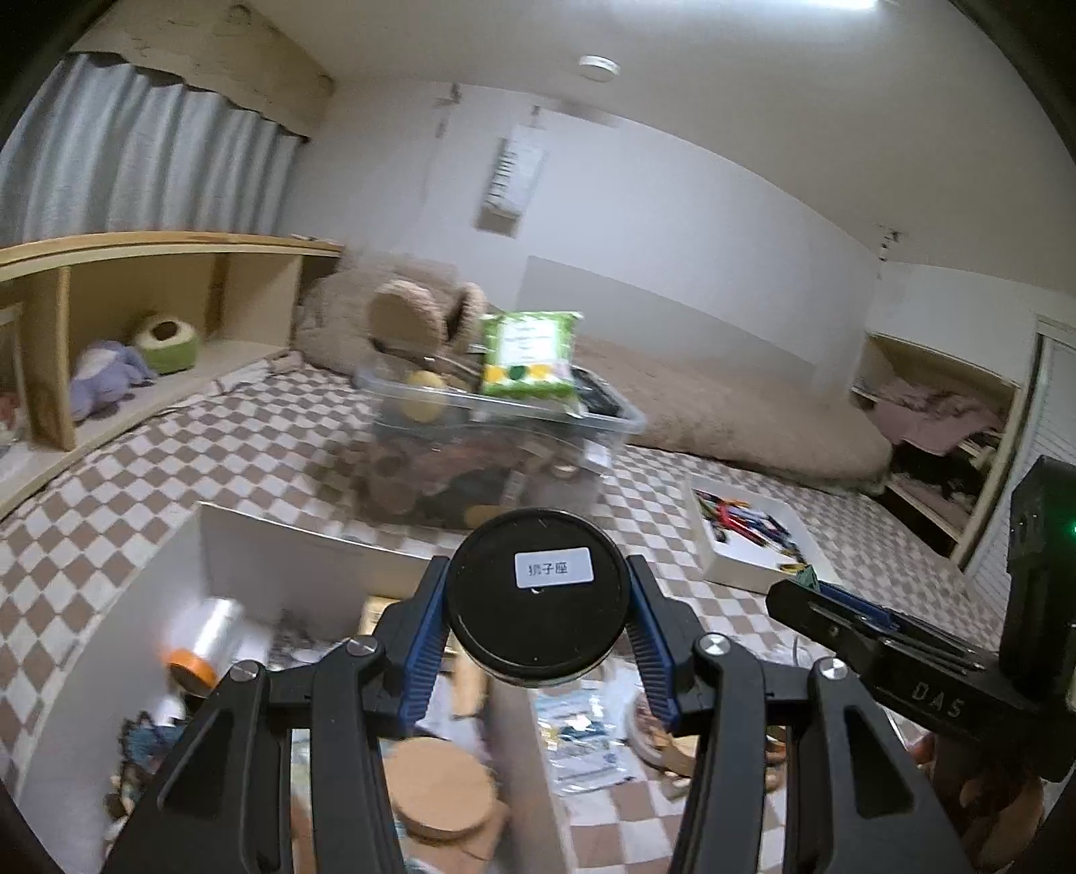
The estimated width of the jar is 0.047 m.
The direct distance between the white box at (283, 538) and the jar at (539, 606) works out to 0.258 m.
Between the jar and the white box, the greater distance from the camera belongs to the white box.
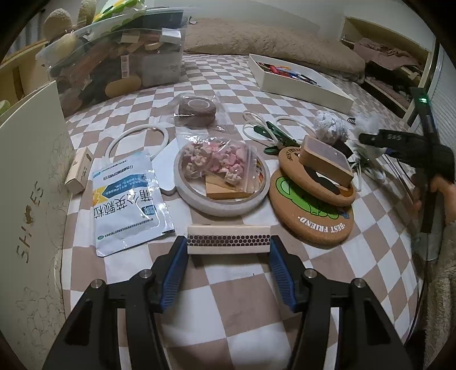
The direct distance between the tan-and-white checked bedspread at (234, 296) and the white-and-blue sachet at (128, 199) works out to 0.109 m.
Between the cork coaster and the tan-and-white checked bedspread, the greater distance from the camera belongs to the cork coaster.
